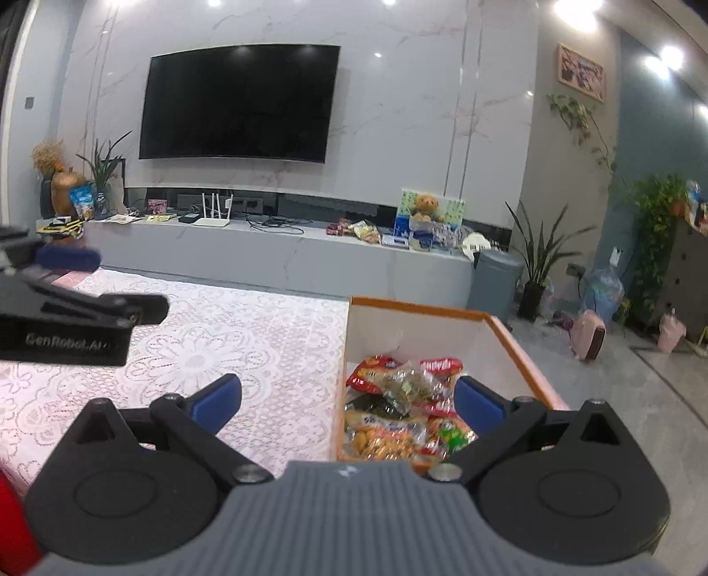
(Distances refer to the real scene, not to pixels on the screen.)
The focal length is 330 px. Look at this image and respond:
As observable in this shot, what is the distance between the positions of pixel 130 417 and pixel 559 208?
7.400 feet

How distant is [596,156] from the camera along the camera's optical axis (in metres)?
1.582

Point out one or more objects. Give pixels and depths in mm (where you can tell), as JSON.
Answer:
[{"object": "grey TV console", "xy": [283, 253], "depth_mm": 1689}, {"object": "pink lace tablecloth", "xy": [213, 346]}, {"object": "wall television", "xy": [239, 102], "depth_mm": 1519}, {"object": "grey bin", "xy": [494, 284], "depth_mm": 1490}, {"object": "snack packets", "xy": [398, 408], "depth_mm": 365}, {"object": "box", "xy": [472, 350], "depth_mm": 491}]

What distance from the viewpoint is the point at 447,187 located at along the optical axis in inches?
69.49

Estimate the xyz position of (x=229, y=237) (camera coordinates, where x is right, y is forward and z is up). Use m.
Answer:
(-0.636, 1.661, 0.332)

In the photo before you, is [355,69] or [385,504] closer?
[385,504]

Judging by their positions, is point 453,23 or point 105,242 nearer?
point 453,23

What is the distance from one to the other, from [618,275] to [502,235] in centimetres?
104.5

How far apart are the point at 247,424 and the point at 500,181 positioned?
189.8 centimetres

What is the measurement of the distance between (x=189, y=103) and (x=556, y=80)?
2245 mm

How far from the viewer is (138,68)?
4.751ft

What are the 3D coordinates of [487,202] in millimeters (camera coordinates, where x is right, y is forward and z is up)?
(816, 1781, 578)

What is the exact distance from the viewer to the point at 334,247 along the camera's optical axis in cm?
166.6

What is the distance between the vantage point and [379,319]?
0.475m

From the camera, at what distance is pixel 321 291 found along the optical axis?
176.3cm

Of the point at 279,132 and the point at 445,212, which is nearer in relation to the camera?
the point at 279,132

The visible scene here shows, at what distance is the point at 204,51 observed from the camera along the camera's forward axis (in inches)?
54.12

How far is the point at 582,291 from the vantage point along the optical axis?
6.336 ft
